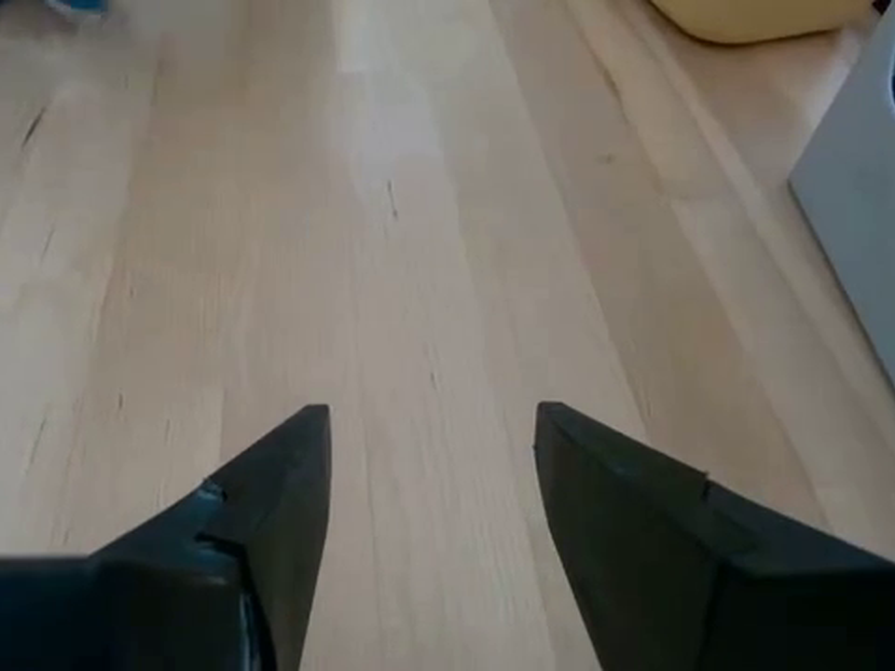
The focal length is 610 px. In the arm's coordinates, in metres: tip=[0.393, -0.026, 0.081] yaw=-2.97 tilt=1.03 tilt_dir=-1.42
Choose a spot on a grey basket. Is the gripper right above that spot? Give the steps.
Grey basket: pixel (877, 194)
Going straight down, the gripper lands at: (395, 577)
Offset right in the picture ≈ 0.177 m
Offset up in the picture ≈ 0.125 m
Picture right, in the arm's axes = (cos(yaw), sin(yaw)) = (cos(-2.97), sin(-2.97)) = (-0.985, -0.171)
Picture up, in the arm's axes = (-sin(yaw), cos(yaw)) = (0.171, -0.985)
Move = offset right · picture right + offset up · picture up = 0.177 · (-0.985, -0.171) + 0.125 · (0.171, -0.985) = (-0.153, -0.153) m
Goal = tip + move = (0.393, -0.026) + (-0.153, -0.153) = (0.240, -0.179) m
Distance to move = √((-0.153)² + (-0.153)²) = 0.216 m
Lined up (within 0.02 m)? 0.216 ≥ 0.02, so no
